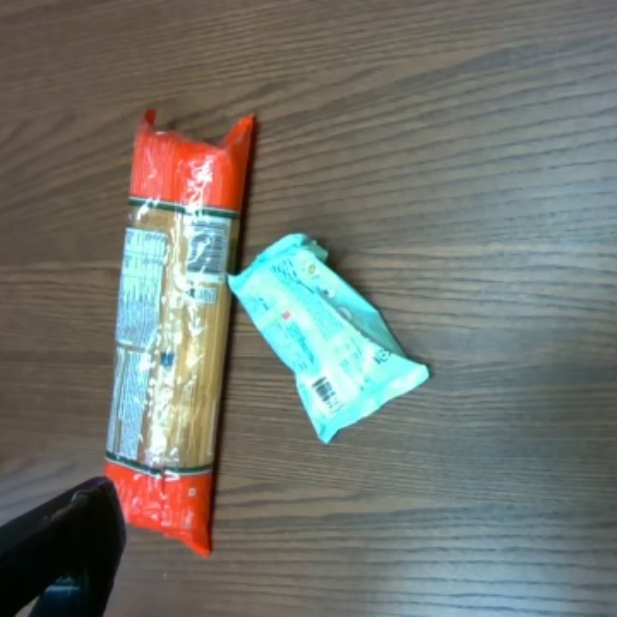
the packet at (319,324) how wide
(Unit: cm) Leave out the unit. 6.9
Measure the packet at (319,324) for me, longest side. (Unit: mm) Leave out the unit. 125
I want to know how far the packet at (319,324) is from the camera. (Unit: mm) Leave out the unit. 354
